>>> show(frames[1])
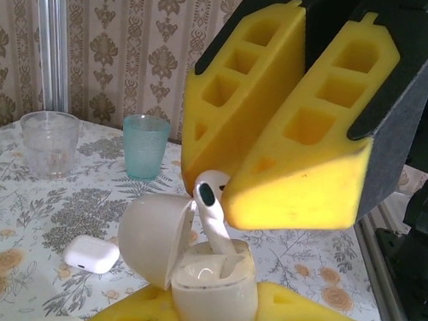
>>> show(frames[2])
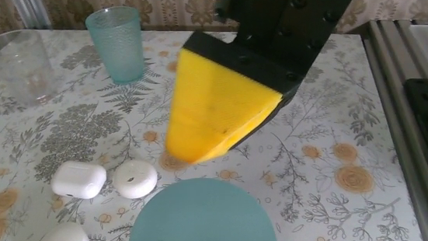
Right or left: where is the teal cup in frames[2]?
left
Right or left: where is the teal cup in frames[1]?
left
